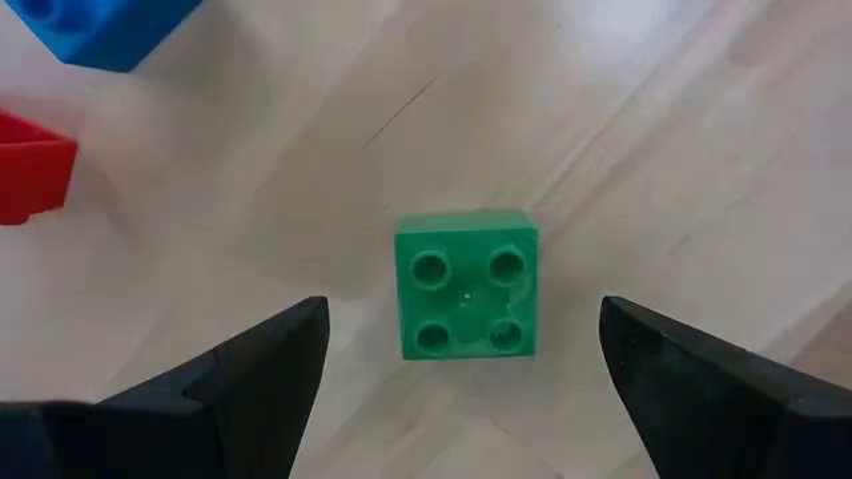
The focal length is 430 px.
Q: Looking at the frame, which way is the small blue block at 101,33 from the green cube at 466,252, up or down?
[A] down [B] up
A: [B] up
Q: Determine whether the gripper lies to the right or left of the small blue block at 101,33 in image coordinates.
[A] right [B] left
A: [A] right
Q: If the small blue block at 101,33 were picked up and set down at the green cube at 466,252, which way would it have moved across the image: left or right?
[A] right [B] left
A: [A] right
